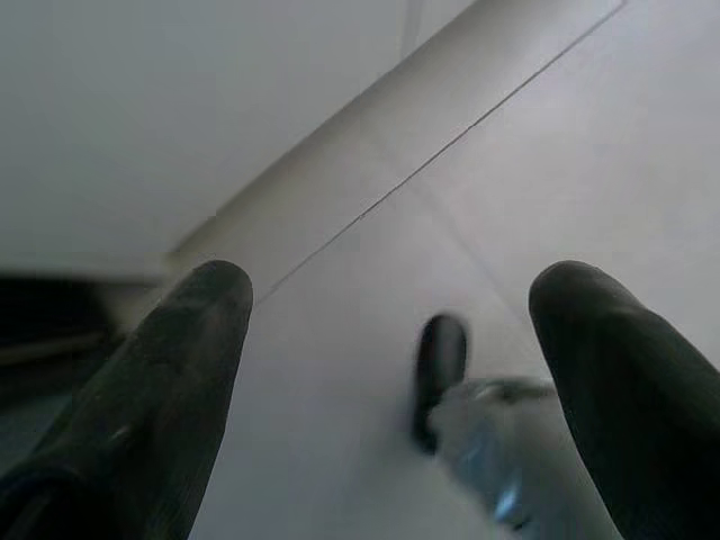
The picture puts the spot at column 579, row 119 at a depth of 640 millimeters.
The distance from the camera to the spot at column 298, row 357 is 648 millimeters.
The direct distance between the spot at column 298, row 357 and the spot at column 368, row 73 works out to 381 millimeters.
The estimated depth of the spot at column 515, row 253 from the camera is 634 millimeters.
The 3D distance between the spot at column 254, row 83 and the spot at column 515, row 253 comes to 410 millimeters.
